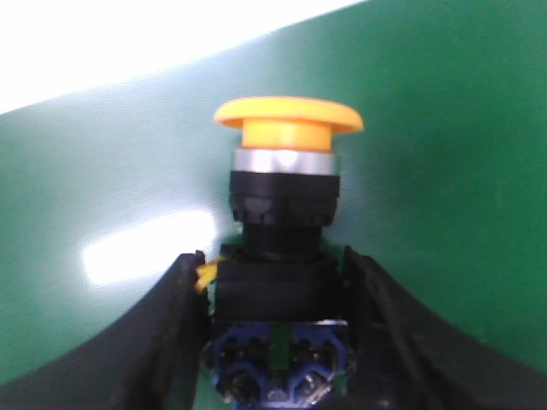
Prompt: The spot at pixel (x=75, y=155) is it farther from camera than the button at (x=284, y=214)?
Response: yes

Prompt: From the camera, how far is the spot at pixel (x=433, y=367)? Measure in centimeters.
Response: roughly 8.5 cm

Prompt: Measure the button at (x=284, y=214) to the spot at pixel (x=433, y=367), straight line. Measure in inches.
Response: roughly 2.2 in

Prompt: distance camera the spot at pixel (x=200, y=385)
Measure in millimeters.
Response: roughly 166 mm

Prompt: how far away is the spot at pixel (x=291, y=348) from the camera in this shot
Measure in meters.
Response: roughly 0.133 m

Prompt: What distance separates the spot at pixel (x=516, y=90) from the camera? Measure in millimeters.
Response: roughly 159 mm

